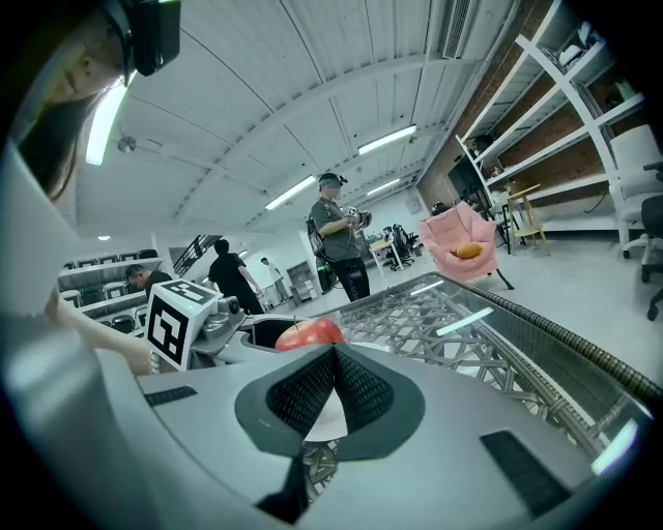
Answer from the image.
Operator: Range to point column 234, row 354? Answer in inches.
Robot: around 4.7 inches
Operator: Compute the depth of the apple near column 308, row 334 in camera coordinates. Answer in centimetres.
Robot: around 15.1 centimetres
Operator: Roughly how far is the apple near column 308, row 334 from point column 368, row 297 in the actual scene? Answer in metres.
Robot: around 0.350 metres
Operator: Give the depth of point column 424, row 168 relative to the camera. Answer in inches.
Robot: around 184.7 inches
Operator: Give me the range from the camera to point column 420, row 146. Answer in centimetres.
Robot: around 355.7 centimetres
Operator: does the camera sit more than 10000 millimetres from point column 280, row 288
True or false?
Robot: false
